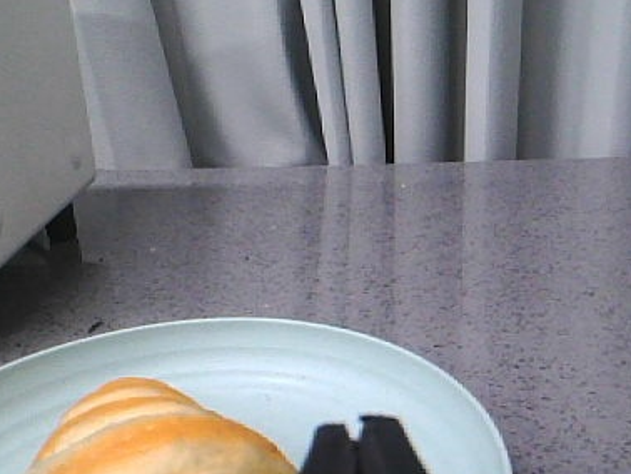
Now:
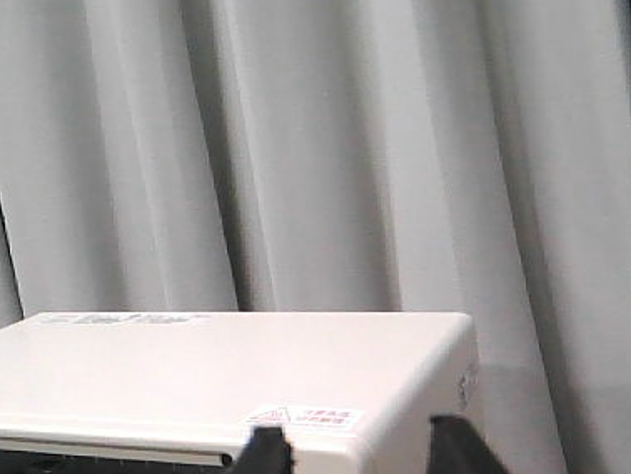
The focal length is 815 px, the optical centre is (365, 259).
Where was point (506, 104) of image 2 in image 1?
out of view
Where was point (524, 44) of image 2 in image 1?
out of view
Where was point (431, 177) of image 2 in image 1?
out of view
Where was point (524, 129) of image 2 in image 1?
out of view
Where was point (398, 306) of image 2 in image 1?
out of view
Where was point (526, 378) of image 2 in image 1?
[138, 36]
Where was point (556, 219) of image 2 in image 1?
out of view
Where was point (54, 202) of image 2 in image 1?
out of view
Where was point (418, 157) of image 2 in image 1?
out of view
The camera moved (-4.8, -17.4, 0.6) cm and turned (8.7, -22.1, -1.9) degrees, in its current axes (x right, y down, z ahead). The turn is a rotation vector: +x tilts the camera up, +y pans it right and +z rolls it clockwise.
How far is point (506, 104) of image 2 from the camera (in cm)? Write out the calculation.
Match in image 1: out of view, so can't triangulate
Depth ≈ 67.8 cm
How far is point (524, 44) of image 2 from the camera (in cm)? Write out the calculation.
Match in image 1: out of view, so can't triangulate
Depth ≈ 66.2 cm
